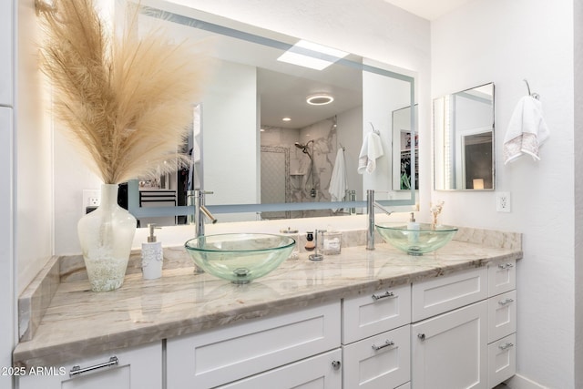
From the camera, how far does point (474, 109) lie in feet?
6.01

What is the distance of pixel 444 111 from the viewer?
201 centimetres

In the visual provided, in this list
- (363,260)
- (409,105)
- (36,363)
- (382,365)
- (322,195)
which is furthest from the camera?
(409,105)

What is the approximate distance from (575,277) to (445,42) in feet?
5.15

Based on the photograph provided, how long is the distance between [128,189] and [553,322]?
2.10 meters

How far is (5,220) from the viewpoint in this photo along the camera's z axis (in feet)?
1.98

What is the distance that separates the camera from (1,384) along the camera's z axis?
0.60 meters

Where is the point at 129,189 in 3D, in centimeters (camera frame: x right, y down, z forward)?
(-65, -2, 121)

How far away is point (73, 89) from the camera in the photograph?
33.8 inches

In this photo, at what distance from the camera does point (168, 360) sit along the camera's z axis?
77 cm

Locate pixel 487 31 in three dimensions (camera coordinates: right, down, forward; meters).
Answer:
(1.16, -0.97, 1.78)

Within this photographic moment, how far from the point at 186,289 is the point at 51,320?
1.17 ft

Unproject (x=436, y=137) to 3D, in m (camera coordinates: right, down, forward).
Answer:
(1.00, -0.39, 2.05)

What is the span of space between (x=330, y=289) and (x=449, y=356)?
2.59 ft

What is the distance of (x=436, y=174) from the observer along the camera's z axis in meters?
2.06

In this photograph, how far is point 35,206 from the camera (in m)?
0.83

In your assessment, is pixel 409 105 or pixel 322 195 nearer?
pixel 322 195

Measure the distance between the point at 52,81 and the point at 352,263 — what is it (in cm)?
124

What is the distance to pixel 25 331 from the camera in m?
0.64

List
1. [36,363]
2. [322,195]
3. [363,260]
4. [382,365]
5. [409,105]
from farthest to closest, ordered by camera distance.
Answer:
[409,105] > [322,195] > [363,260] > [382,365] > [36,363]

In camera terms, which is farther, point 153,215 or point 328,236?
point 328,236

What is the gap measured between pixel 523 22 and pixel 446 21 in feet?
1.67

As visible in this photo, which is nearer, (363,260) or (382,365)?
(382,365)
